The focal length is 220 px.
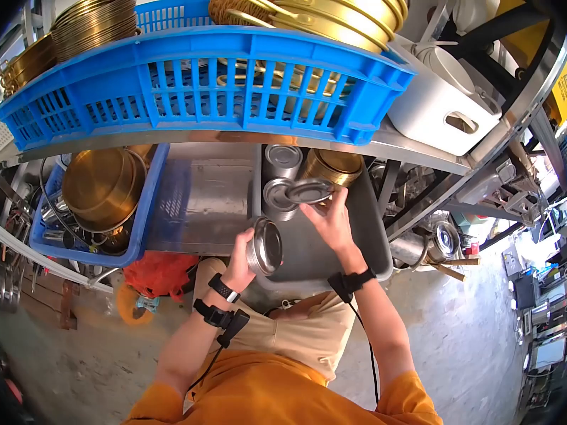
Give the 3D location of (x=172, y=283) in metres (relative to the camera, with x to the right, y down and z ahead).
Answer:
(-0.443, 0.283, 0.751)

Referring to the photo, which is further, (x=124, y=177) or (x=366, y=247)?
(x=366, y=247)

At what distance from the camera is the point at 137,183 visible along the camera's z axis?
50.6 centimetres

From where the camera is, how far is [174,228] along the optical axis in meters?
0.674

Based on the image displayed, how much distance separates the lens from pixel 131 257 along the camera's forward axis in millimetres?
385

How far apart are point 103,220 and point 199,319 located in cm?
40.8

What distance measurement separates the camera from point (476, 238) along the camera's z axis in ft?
3.514

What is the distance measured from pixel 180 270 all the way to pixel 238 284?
508 mm

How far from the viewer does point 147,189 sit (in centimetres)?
46.3

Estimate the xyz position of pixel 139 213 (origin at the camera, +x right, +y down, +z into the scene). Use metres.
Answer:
(-0.335, 0.003, 0.428)

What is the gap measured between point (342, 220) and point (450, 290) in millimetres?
1586

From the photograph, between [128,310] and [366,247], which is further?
[128,310]

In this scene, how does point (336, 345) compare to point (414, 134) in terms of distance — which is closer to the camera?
point (414, 134)

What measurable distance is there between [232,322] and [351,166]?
54.0cm

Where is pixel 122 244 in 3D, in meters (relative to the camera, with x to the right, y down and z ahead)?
(-0.430, 0.086, 0.461)

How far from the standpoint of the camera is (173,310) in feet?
2.959

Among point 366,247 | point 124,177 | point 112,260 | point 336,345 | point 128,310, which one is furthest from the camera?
point 128,310

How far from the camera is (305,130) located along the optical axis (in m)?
0.216

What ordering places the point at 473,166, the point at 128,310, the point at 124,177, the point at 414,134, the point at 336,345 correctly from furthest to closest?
1. the point at 128,310
2. the point at 336,345
3. the point at 124,177
4. the point at 473,166
5. the point at 414,134

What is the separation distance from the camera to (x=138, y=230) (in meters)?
0.417

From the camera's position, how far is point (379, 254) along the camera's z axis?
0.550 metres

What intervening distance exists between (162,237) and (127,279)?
34.2 centimetres

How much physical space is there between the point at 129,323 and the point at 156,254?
1.879ft
